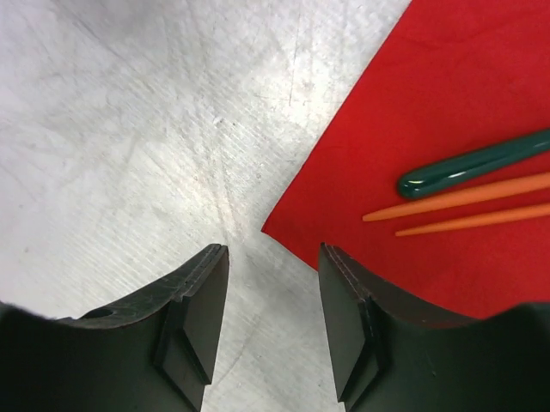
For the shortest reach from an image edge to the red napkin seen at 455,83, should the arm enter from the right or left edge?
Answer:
right
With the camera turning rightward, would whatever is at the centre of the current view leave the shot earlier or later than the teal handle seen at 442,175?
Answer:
earlier
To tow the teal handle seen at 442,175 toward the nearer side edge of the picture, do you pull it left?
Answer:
no
